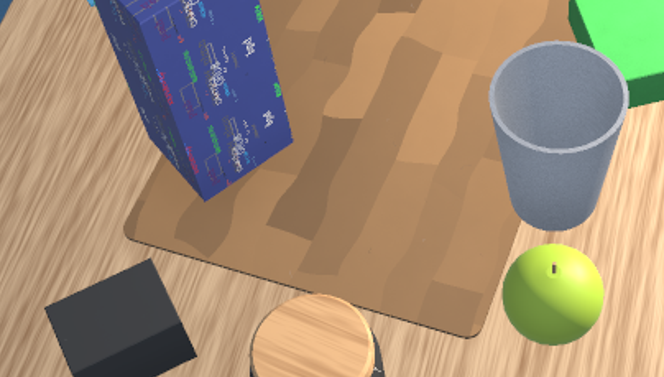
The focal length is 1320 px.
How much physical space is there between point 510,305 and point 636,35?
0.715ft

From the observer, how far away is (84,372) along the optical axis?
770mm

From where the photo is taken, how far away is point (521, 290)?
29.85 inches

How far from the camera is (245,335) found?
2.687ft

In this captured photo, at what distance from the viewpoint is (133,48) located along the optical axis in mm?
768

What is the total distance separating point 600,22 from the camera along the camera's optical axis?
871 mm

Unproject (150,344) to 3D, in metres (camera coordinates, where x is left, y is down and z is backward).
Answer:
(0.105, 0.090, -0.779)

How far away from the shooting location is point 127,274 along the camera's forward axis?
2.609ft

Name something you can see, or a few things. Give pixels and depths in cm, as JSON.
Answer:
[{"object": "box", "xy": [189, 43], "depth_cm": 75.4}]

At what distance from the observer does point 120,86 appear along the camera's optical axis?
93.4cm

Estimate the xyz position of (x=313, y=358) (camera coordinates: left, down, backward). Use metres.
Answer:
(0.010, 0.089, -0.697)

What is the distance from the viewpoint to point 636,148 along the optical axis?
0.858m
